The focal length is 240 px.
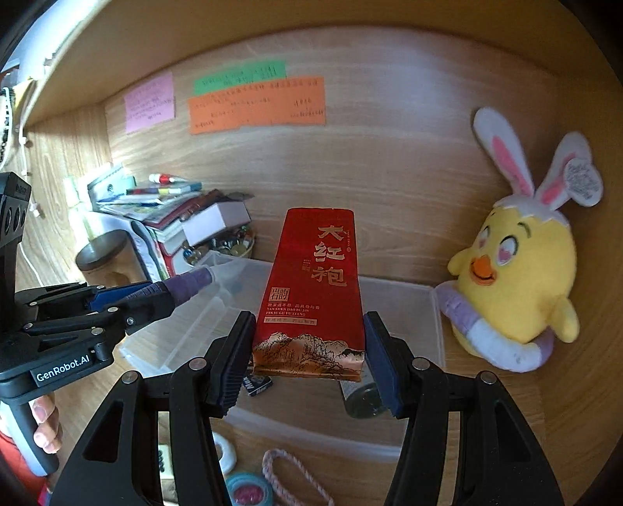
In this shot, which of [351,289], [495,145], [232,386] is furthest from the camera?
[495,145]

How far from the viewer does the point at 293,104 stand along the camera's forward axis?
0.25 metres

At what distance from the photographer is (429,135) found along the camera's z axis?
22.7cm

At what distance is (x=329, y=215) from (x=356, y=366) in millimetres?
121

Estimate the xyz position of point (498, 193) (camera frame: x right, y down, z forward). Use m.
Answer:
(0.247, -0.084, 0.229)

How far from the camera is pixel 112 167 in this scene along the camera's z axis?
33.8 centimetres

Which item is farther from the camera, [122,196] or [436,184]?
[122,196]

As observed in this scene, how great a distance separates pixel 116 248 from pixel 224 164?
0.20 m

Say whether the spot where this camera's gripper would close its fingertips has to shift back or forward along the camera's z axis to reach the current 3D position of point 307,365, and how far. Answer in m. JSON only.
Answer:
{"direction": "back", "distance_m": 0.025}

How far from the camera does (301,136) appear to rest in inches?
10.77

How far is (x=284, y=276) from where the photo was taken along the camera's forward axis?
14.0 cm

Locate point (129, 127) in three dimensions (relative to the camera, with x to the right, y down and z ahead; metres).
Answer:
(-0.341, -0.252, 0.317)

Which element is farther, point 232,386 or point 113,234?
point 113,234

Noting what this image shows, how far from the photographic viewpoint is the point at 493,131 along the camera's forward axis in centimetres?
17.5

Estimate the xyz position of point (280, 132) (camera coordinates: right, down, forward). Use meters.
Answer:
(-0.033, -0.162, 0.277)

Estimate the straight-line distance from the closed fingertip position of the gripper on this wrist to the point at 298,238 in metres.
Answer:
0.06

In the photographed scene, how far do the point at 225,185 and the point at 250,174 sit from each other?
0.158 feet

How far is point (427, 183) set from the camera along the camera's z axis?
260 mm

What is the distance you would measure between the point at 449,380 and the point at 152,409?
0.358 ft

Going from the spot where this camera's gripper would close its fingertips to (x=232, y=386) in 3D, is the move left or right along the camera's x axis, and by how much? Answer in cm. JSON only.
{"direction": "left", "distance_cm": 2.9}

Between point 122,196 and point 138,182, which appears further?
point 138,182

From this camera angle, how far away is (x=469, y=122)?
19.9 centimetres

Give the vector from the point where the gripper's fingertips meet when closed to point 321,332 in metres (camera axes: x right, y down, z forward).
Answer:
(0.006, -0.001, -0.017)

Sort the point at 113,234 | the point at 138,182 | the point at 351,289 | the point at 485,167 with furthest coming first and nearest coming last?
the point at 138,182 > the point at 113,234 > the point at 485,167 > the point at 351,289

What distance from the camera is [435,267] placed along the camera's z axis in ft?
1.04

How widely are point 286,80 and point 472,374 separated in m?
0.41

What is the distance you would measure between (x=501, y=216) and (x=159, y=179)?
49.0cm
